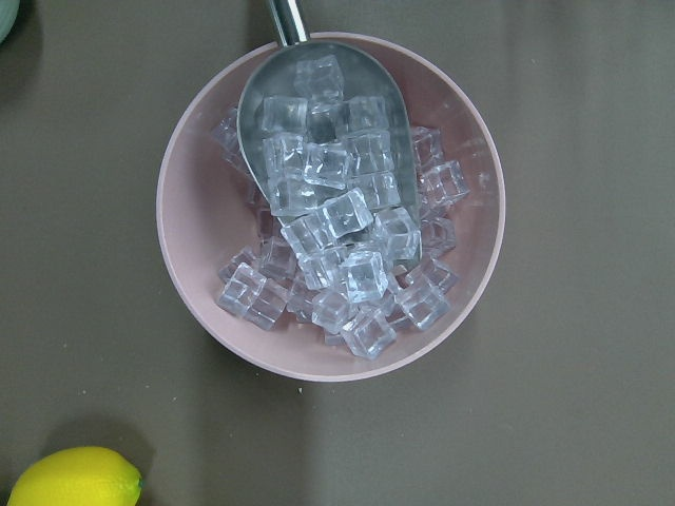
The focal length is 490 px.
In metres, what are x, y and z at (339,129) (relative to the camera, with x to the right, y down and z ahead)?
(0.000, -0.073, 0.291)

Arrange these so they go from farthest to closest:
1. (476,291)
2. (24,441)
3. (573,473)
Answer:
(24,441) > (573,473) > (476,291)

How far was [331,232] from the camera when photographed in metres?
0.288

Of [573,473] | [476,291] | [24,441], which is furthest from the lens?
[24,441]

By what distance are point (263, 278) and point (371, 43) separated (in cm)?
15.8

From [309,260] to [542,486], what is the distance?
252mm

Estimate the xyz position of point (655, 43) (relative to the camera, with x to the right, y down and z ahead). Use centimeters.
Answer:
(23.7, -15.6, 36.3)

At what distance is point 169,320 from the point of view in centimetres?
38.3

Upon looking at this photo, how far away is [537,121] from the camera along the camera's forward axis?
0.368 meters

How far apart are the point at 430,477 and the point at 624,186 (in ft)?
0.862

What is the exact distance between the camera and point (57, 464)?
338 mm

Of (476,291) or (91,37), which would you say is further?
(91,37)

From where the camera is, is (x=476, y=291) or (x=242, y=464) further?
(x=242, y=464)

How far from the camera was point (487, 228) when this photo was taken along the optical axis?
0.290m

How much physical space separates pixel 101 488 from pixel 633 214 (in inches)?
16.81

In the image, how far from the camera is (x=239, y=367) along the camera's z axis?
14.94 inches

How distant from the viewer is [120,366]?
0.385 m

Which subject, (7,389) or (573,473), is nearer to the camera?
(573,473)

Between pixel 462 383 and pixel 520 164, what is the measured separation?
0.171m

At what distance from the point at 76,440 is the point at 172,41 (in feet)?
1.068

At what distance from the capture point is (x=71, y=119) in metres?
0.390

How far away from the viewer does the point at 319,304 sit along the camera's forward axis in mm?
300

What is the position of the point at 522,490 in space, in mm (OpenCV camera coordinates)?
(138, 180, 366)
